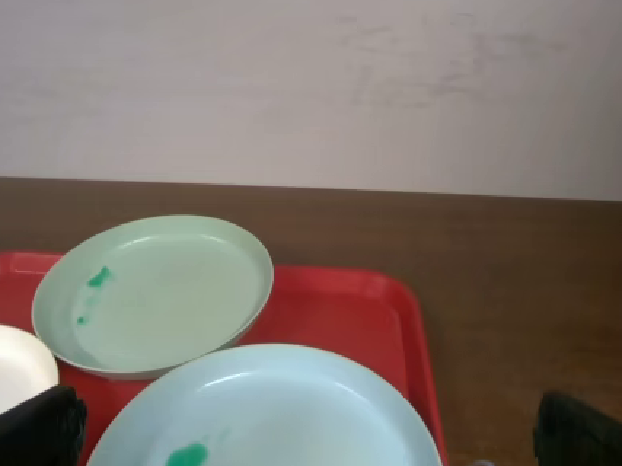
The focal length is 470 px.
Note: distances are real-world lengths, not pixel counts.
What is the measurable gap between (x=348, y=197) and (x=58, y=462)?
533mm

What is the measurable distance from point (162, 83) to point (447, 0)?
342 millimetres

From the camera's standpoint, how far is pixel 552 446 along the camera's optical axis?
0.288 feet

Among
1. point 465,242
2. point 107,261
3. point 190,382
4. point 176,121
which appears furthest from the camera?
point 176,121

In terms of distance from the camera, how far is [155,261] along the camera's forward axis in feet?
1.417

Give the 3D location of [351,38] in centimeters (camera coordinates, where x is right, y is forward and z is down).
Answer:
(4.6, 53.4, -21.9)

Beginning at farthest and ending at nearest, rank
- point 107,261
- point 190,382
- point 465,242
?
1. point 465,242
2. point 107,261
3. point 190,382

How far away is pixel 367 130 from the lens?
1.917ft

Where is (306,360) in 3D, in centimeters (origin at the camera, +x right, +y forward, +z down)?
(-0.3, 31.7, 8.6)

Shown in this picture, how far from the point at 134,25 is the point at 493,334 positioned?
504 mm

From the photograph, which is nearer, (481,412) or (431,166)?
(481,412)

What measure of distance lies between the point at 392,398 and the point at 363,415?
0.069 ft

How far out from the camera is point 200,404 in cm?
29.5

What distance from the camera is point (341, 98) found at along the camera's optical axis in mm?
568

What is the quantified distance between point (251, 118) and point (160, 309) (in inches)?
11.49

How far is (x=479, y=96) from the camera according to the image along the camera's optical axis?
1.816ft

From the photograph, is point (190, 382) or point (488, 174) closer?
point (190, 382)

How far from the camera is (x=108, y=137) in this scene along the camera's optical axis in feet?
2.015

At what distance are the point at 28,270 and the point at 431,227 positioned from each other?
16.36 inches

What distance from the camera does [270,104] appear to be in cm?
57.7

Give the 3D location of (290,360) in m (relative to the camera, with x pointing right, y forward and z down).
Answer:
(-0.014, 0.318, 0.086)

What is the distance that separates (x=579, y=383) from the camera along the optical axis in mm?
333

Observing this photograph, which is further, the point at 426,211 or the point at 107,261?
the point at 426,211
